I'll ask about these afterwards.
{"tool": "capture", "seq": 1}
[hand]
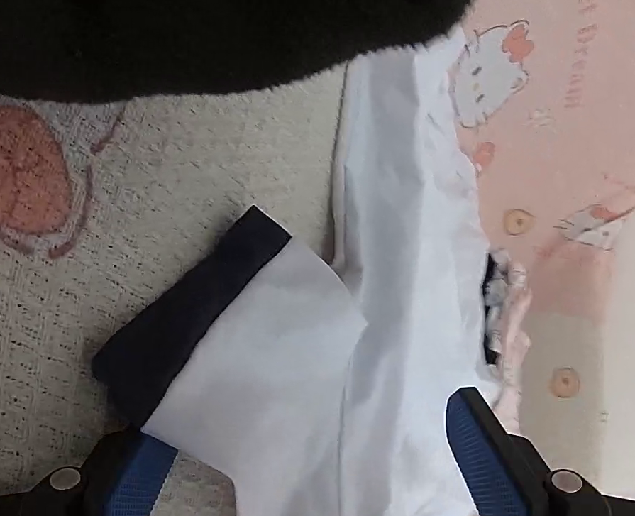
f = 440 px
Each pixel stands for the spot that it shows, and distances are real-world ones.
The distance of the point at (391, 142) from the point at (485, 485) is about 17.4 centimetres.
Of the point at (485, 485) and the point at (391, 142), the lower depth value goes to the point at (485, 485).
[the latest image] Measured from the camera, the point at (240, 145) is 14.6 centimetres away.
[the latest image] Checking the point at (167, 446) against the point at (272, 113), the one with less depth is the point at (167, 446).
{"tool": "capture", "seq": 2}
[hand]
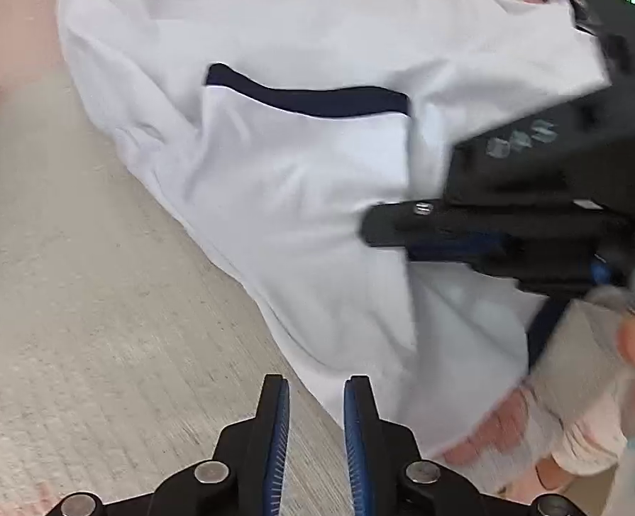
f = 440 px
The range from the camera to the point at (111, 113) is 21.5 centimetres.
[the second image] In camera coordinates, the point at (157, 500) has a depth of 6.9 centimetres.
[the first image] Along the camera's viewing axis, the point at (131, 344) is 9.5 centimetres out.
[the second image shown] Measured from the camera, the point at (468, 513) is 6.7 centimetres away.
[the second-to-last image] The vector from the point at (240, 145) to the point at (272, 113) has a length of 2.5 centimetres.
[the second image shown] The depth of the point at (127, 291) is 20.0 centimetres.
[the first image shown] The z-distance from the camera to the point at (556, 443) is 67.6 centimetres.
